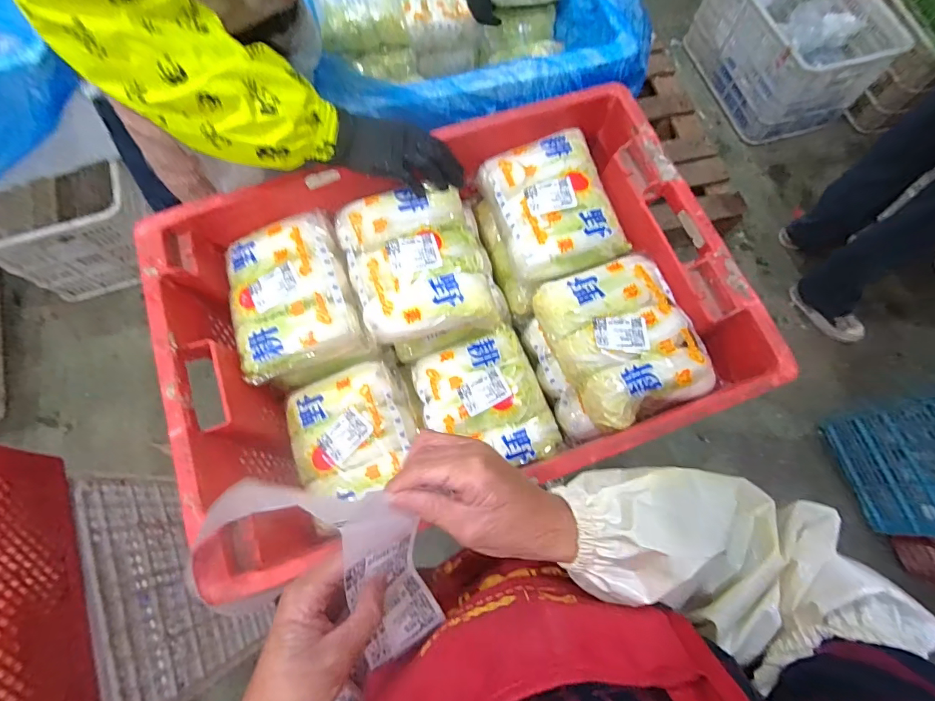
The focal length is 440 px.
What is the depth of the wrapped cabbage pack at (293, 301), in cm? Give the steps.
Endpoints: (260, 229), (317, 379)
Actual span: about 19.8 cm
Span in pixels = sqrt((317 - 260)^2 + (379 - 229)^2) = 160 px
Depth = focal length * actual span / span in pixels = 440 * 19.8 / 160 = 54.5 cm
